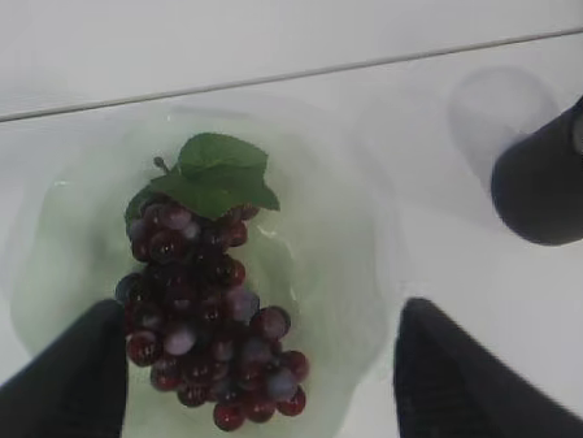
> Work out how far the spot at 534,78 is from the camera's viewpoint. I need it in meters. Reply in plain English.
From where the picture was taken, the spot at 534,78 is about 0.496 meters away.
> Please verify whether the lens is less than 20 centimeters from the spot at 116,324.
Yes
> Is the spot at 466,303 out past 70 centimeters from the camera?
No
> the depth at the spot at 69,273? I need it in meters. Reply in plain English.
The camera is separated from the spot at 69,273 by 0.382 meters.
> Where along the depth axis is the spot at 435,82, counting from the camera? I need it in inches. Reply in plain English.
The camera sees the spot at 435,82 at a depth of 19.0 inches.
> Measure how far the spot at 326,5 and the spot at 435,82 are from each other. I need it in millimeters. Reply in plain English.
The segment joining the spot at 326,5 and the spot at 435,82 has a length of 101 millimeters.
